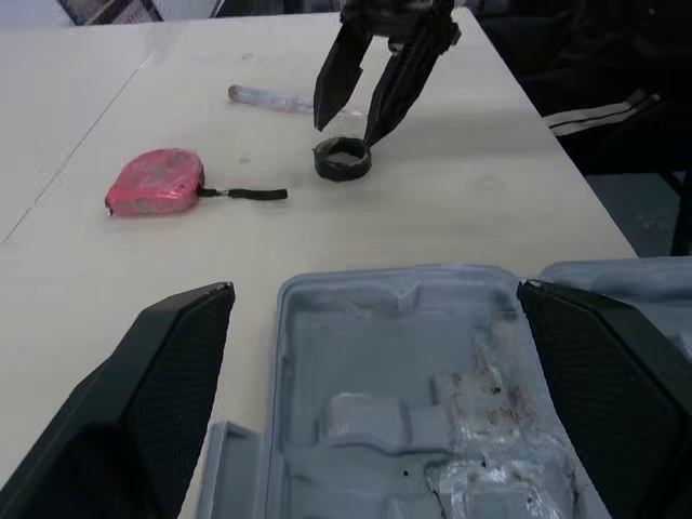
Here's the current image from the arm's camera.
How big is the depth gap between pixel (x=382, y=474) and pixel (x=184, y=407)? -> 3.8 in
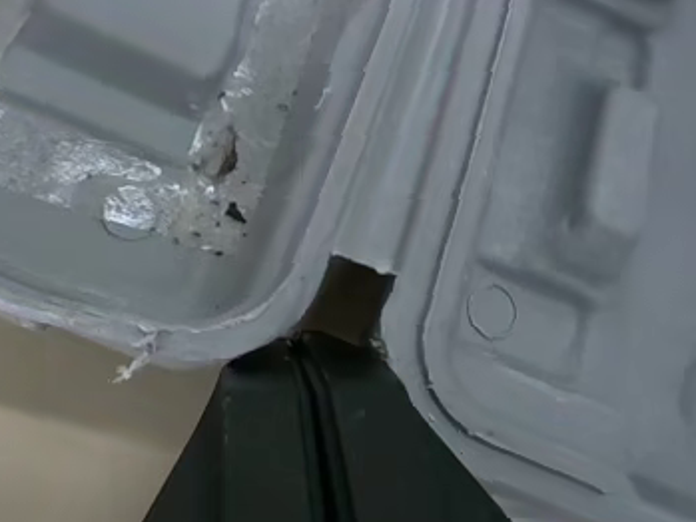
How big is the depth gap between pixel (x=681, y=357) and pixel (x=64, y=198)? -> 0.9 in
